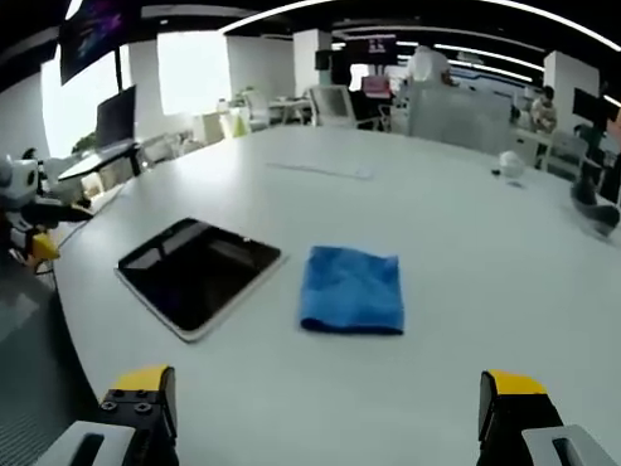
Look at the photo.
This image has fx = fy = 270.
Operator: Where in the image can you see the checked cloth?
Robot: can't see any checked cloth
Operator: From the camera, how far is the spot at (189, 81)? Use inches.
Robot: approximately 175.2 in
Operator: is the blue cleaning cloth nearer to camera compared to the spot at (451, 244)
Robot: yes
